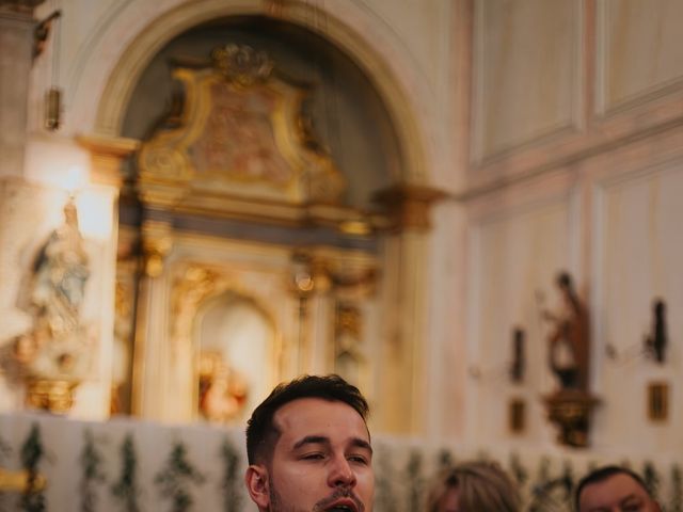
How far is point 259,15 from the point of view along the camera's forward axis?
38.4ft

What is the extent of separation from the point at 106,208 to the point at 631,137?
416 cm

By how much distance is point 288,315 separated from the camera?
12.4 m

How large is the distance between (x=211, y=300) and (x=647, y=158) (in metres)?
4.18

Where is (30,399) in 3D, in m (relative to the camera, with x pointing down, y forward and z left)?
(1.07, 9.91, 2.33)

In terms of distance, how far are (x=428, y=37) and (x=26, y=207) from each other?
13.8ft

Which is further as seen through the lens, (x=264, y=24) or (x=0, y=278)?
(x=264, y=24)

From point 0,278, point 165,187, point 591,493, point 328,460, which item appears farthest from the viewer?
point 165,187

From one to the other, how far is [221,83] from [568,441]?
459cm

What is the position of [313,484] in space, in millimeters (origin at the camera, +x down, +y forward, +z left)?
(485, 2809, 60)

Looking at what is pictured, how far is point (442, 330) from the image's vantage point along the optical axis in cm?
1200

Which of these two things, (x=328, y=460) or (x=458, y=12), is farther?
(x=458, y=12)

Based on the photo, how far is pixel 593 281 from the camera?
1045 centimetres

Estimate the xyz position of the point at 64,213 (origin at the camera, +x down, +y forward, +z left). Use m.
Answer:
(-0.32, 10.17, 2.13)

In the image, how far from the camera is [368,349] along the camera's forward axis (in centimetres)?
1262

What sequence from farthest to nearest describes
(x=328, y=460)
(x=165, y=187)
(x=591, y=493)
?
(x=165, y=187), (x=591, y=493), (x=328, y=460)

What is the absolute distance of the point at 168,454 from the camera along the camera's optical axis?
240 inches

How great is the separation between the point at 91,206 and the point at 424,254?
315cm

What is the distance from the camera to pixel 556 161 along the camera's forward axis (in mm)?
11008

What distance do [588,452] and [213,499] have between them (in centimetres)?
351

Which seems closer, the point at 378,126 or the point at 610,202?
the point at 610,202

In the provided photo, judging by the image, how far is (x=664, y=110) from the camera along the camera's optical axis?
984 centimetres

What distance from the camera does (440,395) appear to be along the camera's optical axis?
11867 millimetres
